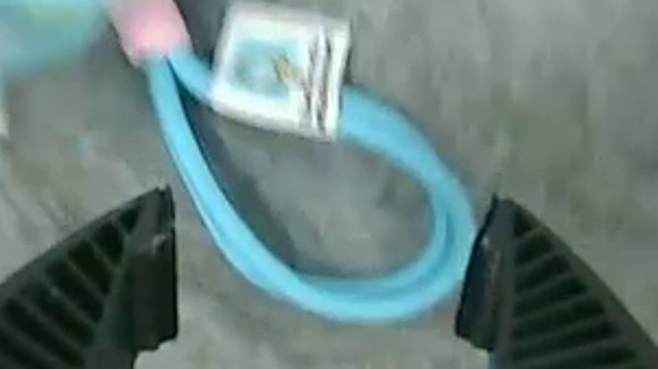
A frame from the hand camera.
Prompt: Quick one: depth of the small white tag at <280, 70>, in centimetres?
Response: About 23.1 cm

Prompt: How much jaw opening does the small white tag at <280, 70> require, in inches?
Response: About 1.2 in

